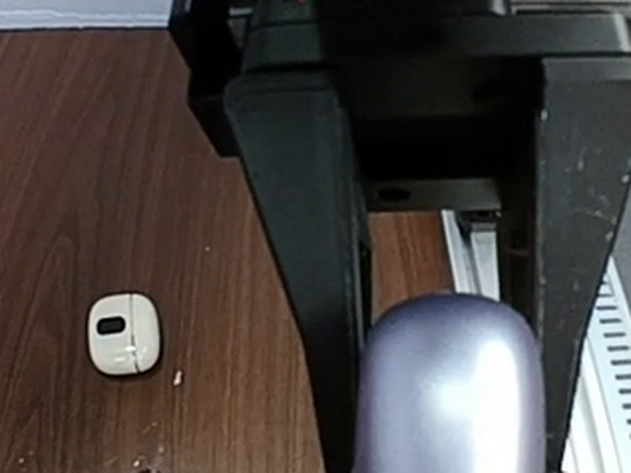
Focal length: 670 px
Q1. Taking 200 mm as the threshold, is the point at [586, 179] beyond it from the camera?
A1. Nope

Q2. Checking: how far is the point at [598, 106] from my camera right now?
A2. About 100 mm.

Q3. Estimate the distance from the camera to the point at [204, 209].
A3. About 492 mm from the camera.

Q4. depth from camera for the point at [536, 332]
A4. That's 103 mm.

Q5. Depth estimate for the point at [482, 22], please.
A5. Depth: 107 mm.

